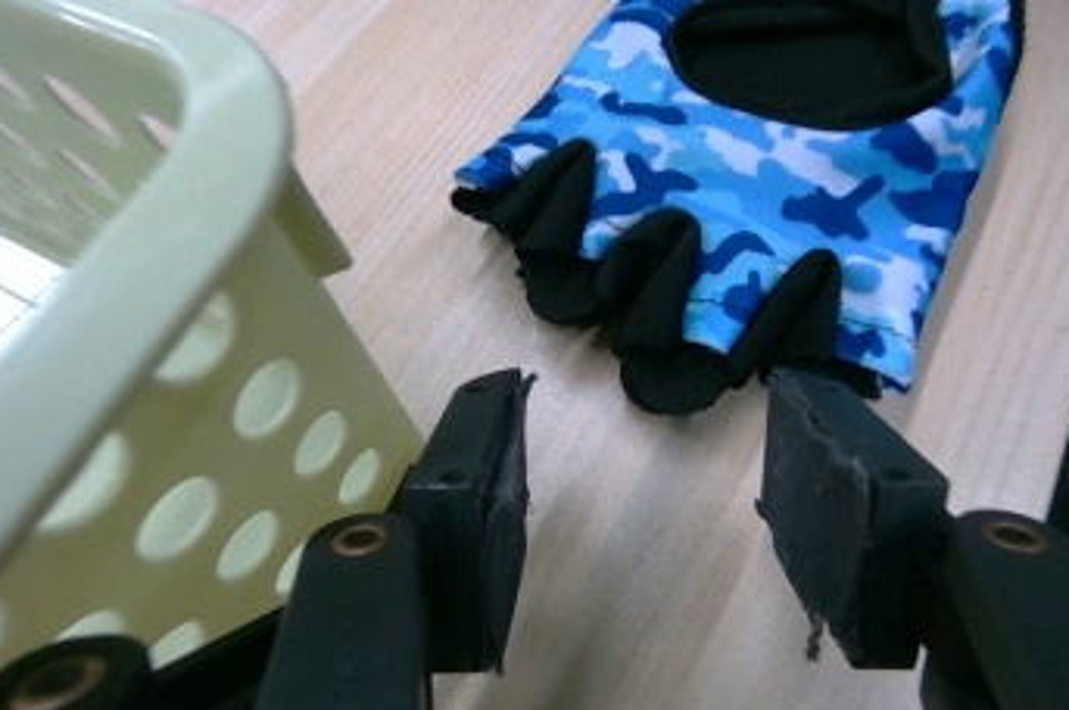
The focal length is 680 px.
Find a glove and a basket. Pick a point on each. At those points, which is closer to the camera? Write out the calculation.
Glove: at (724, 185), depth ~ 12.1 cm
Basket: at (176, 421), depth ~ 6.3 cm
Depths: 6.3 < 12.1
Answer: basket
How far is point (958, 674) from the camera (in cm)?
6.3
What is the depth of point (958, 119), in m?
0.120
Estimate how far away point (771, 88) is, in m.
0.133
